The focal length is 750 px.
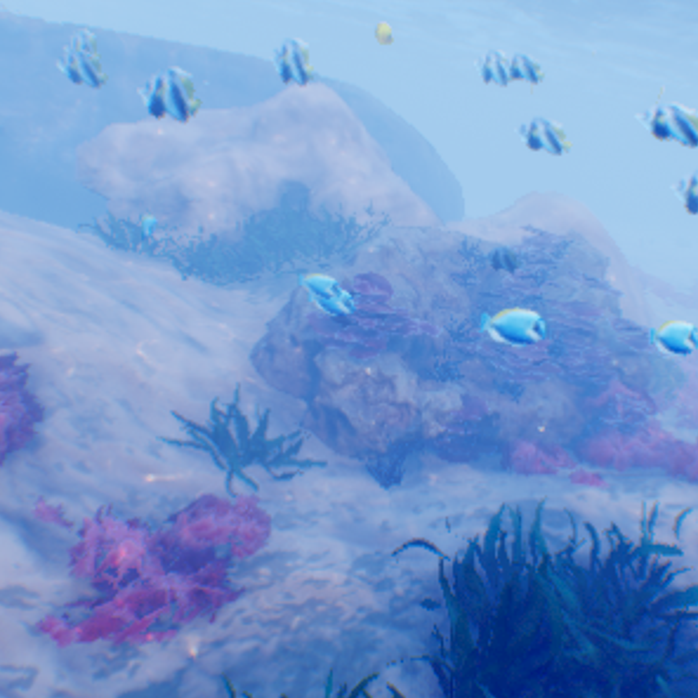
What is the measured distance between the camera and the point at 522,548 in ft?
29.5

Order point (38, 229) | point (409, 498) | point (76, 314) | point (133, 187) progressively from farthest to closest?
point (133, 187)
point (38, 229)
point (76, 314)
point (409, 498)

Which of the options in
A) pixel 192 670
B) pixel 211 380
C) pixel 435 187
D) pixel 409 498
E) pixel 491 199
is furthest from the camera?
pixel 491 199

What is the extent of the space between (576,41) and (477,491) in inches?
1756

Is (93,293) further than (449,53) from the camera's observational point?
No

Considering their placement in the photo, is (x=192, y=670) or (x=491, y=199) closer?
(x=192, y=670)

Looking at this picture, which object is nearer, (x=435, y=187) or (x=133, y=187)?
(x=133, y=187)

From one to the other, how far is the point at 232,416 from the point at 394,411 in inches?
99.6

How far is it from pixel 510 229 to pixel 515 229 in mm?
118

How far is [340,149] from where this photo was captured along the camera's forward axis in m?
20.4

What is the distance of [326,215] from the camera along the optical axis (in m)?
18.3

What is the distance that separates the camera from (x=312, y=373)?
1310cm

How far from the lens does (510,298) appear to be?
15006 mm

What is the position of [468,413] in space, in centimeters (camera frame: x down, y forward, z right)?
(103, 1239, 202)

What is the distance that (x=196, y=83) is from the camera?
25451 mm

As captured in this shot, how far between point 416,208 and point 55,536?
42.1ft

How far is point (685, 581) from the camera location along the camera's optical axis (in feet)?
26.5

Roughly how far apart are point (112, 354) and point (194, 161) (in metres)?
8.48

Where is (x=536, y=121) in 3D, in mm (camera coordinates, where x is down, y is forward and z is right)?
(-2889, 9133, 2392)

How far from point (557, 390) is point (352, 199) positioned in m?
8.01

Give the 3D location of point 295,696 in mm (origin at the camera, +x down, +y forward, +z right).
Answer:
(2923, 6733, -402)

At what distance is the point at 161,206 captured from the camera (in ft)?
58.2

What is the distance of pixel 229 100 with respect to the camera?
1015 inches
